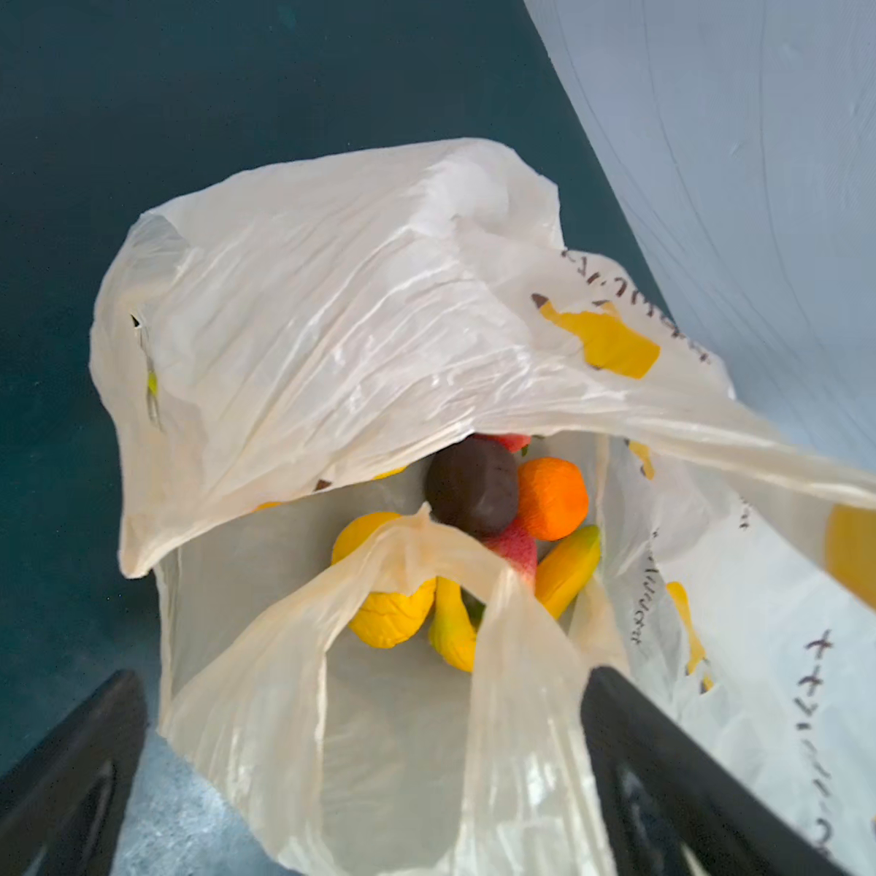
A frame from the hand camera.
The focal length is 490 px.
Which way is the red strawberry seen at (514,542), left or right of the gripper jaws? Answer: right
Is the banana seen at (568,567) positioned to the left or right of the gripper in this frame? Answer: right
Would moving the gripper 40 cm in its pointing direction leave it still before the red strawberry seen at (514,542)? Answer: no
